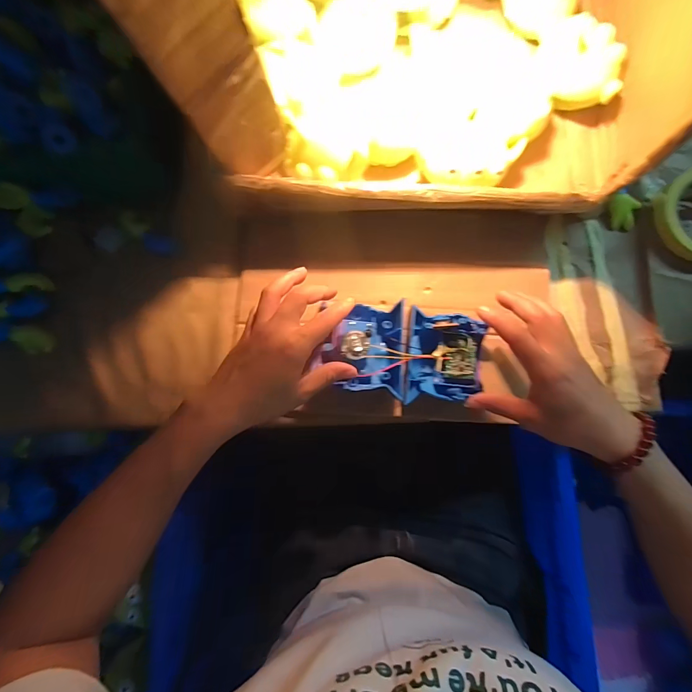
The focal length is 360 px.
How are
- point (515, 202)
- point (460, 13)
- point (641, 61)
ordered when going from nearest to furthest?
point (515, 202) → point (641, 61) → point (460, 13)

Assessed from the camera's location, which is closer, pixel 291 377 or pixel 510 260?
pixel 291 377

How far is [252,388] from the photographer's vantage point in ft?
0.889

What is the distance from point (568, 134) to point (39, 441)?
76.9cm

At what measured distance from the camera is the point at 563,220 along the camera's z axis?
0.399 metres

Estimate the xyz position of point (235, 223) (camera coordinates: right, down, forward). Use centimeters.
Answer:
(-11.1, -12.4, 37.6)

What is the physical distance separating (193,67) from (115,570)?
33.2 centimetres

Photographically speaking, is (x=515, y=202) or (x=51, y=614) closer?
(x=51, y=614)

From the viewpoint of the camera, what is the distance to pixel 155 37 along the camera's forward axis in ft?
0.632

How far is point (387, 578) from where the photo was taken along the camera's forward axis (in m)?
0.393

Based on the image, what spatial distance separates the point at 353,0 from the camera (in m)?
0.388

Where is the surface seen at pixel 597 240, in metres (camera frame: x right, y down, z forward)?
(0.285, -0.118, 0.402)

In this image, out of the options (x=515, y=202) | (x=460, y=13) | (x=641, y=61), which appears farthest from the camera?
(x=460, y=13)

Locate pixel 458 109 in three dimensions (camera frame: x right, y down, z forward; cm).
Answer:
(14.1, -29.4, 45.3)

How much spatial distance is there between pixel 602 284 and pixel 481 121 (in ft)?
0.816

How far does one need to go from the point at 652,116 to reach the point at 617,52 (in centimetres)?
7.8

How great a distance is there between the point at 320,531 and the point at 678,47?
611 mm

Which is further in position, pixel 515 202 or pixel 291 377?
pixel 515 202

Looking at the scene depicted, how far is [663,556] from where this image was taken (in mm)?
274

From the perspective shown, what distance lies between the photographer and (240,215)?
0.372 metres

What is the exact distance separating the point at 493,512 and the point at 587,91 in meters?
0.509

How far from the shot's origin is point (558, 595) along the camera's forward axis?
0.440 metres

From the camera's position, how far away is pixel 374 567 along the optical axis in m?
0.407
